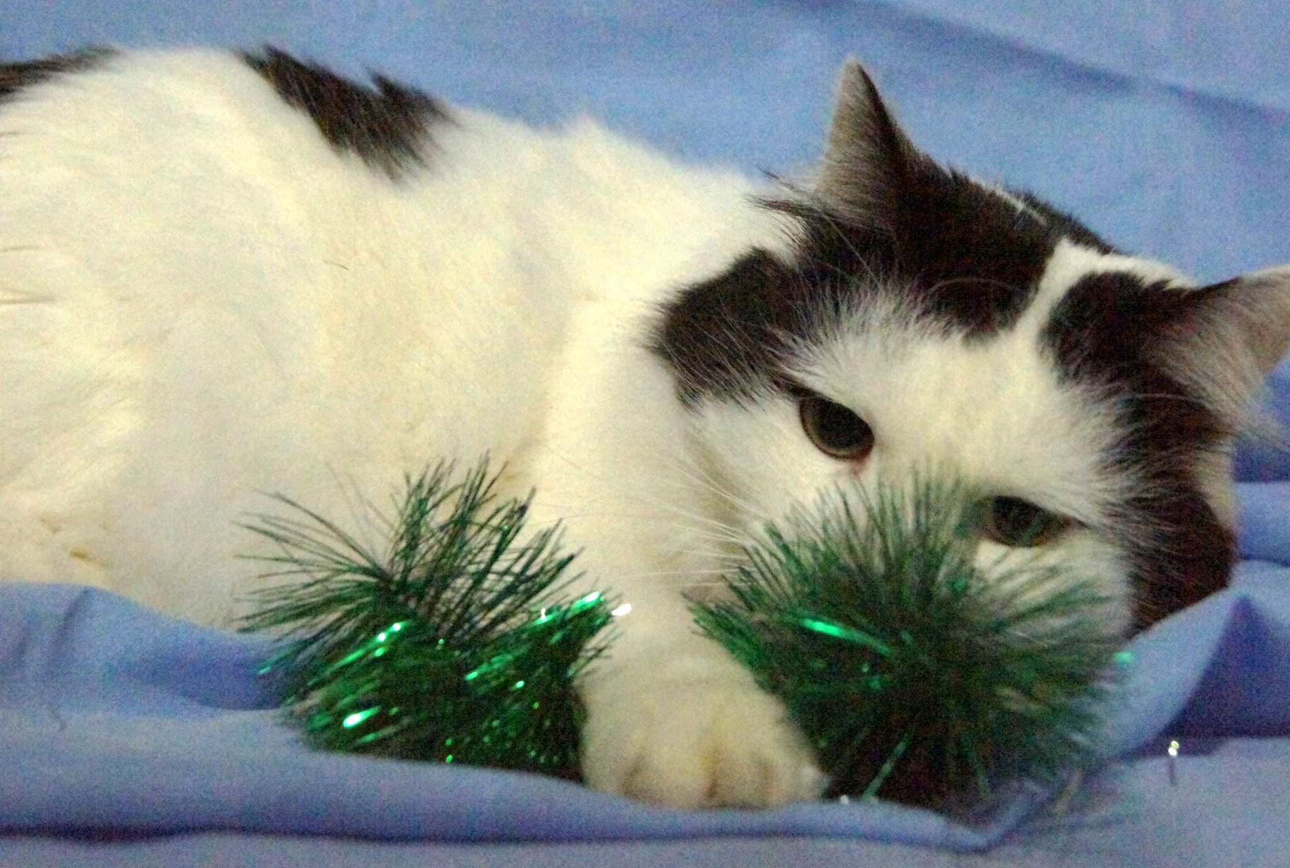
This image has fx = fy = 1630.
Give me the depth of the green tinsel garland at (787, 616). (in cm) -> 30.1 centimeters from the camera.
